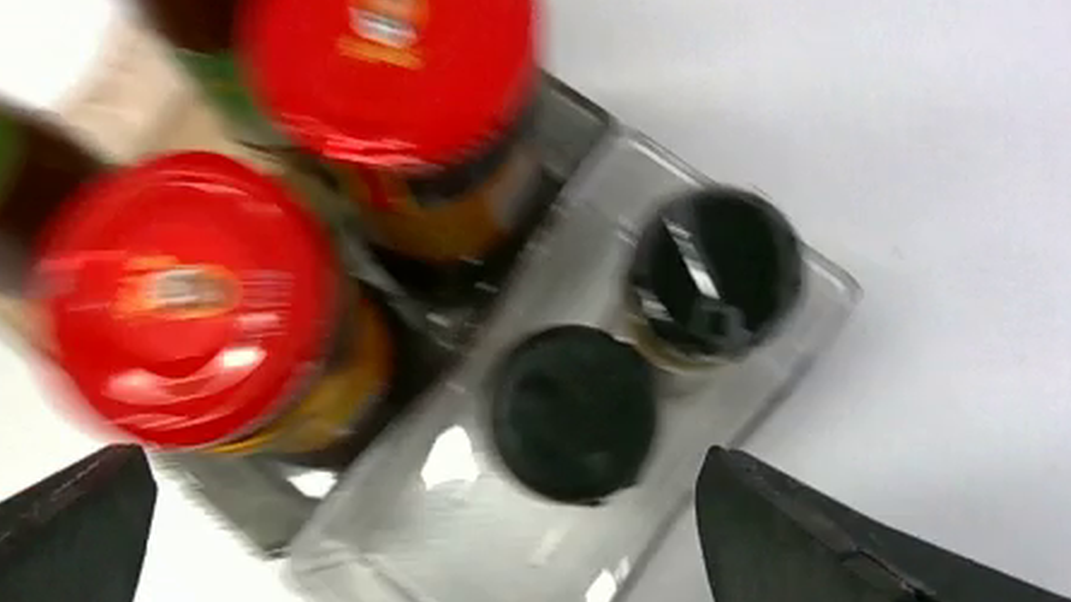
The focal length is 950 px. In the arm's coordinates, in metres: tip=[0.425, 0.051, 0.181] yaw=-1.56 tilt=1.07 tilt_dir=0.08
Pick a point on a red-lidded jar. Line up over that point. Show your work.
Red-lidded jar: at (210, 323)
Where the gripper would land: (498, 505)
Offset right in the image ≈ -0.050 m
Offset up in the image ≈ 0.034 m
Image right, in the arm's axes = (cos(yaw), sin(yaw)) = (cos(-1.56), sin(-1.56)) = (0.011, -1.000)
Image up, in the arm's axes = (-sin(yaw), cos(yaw)) = (1.000, 0.011)
Move = offset right * image right + offset up * image up = -0.050 * (0.011, -1.000) + 0.034 * (1.000, 0.011) = (0.033, 0.050) m
Goal = tip + move = (0.425, 0.051) + (0.033, 0.050) = (0.458, 0.101) m
Length of the move = sqrt(0.033^2 + 0.050^2) = 0.060 m
Lined up before moving (within 0.02 m)? 0.060 >= 0.02, so no
